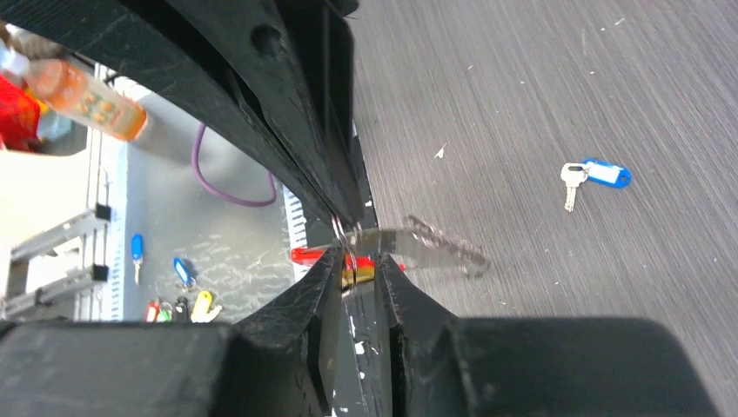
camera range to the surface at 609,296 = 36.0cm
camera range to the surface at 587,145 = 40.3cm
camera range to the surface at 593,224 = 38.1cm
